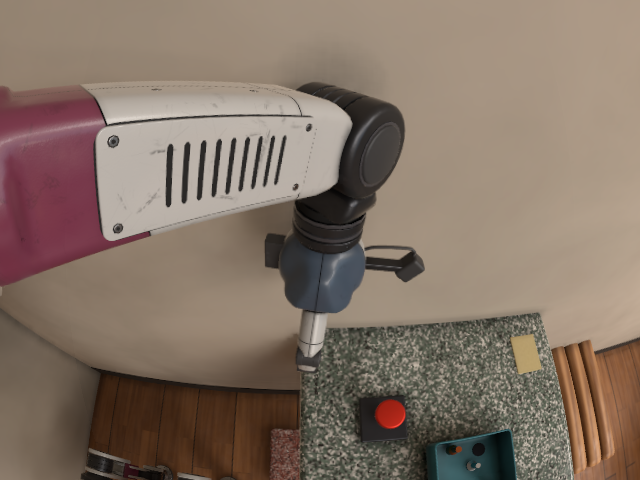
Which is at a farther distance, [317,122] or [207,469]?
[207,469]

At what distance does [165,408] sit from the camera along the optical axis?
122.7 centimetres

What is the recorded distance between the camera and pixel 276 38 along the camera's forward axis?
0.22 metres

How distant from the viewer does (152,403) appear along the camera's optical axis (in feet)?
4.06

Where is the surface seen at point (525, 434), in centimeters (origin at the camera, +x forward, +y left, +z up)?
(49.6, -42.9, -40.6)

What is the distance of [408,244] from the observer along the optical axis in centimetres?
43.8

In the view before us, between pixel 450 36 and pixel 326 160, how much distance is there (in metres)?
0.16

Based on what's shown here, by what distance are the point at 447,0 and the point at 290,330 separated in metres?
0.65

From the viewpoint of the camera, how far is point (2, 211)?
0.06 metres

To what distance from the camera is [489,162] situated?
0.32 m

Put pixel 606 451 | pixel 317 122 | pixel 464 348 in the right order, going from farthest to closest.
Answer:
pixel 606 451 > pixel 464 348 > pixel 317 122

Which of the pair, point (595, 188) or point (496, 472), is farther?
point (496, 472)

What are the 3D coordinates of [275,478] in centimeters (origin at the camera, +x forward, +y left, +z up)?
(100.2, 17.1, -91.5)

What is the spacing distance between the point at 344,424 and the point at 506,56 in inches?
24.37

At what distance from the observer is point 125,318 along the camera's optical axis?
2.207 ft

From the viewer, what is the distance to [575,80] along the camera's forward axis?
224 mm

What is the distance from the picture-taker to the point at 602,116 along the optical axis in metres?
0.25

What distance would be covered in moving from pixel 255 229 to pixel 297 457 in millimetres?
1071

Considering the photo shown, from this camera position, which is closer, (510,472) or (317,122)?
(317,122)

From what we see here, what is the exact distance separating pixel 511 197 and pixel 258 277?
0.39m

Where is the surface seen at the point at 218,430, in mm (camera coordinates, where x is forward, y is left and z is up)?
(1183, 437, -820)

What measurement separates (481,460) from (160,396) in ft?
4.43

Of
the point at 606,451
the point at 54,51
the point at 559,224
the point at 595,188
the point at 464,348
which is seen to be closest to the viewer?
the point at 54,51
